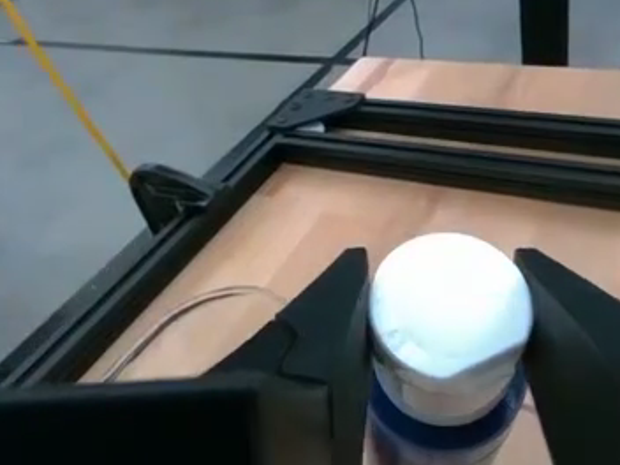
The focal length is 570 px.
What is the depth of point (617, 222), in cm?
27.2
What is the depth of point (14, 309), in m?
1.414
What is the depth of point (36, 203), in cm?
171.7
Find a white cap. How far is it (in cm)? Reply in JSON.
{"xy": [451, 302], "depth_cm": 8.4}
